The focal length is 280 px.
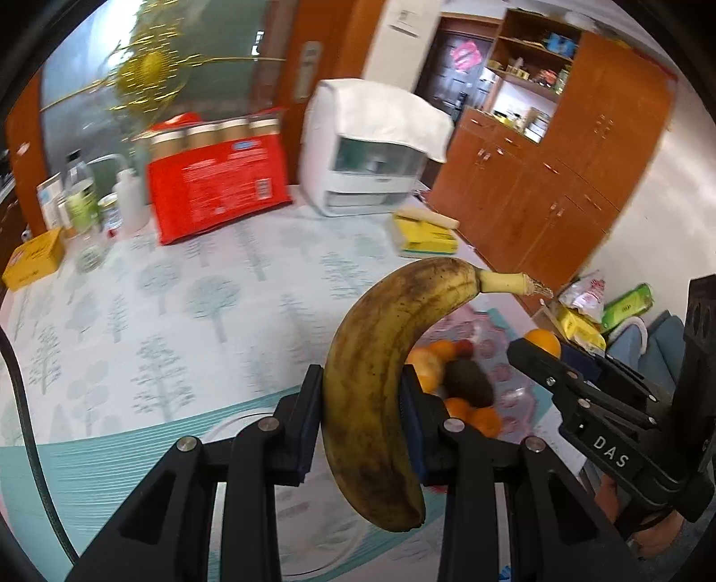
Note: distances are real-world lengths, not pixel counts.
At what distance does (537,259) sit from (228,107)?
1.871m

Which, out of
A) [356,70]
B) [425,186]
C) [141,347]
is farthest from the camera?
[425,186]

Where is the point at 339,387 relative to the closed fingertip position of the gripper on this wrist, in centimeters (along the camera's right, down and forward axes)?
(-0.6, -0.3, -3.1)

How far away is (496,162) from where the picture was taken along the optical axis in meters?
1.604

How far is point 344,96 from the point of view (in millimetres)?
370

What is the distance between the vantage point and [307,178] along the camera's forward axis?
556 mm

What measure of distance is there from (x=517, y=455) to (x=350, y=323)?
83 millimetres

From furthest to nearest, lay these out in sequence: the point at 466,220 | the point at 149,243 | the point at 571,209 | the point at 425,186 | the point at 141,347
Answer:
the point at 425,186
the point at 466,220
the point at 571,209
the point at 149,243
the point at 141,347

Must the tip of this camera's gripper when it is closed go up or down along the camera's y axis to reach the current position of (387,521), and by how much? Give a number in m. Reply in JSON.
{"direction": "down", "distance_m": 0.049}

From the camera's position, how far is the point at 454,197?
202.7 centimetres

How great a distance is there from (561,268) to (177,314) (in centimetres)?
191.8

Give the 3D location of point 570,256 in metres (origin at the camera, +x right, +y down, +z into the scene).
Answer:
(1.344, -0.293, 1.322)

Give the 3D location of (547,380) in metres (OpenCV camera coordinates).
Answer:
(0.105, 0.042, 0.121)

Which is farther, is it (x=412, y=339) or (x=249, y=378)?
(x=249, y=378)

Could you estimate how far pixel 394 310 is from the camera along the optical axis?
0.113 metres

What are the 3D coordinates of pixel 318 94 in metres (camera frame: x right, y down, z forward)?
(-0.073, -0.409, 0.421)

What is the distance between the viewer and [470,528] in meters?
0.041

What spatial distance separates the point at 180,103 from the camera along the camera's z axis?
37.5 centimetres

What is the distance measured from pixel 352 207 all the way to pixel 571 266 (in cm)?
154.8

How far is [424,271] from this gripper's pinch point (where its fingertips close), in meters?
0.059

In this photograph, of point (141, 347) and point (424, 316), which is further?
point (141, 347)

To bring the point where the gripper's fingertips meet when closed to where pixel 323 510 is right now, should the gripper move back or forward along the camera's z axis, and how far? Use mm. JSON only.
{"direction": "forward", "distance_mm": 98}

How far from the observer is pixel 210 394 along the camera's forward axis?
0.920 feet

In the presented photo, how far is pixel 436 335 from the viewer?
0.392 metres

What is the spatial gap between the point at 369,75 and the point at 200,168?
449 millimetres

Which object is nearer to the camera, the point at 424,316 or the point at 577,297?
the point at 424,316
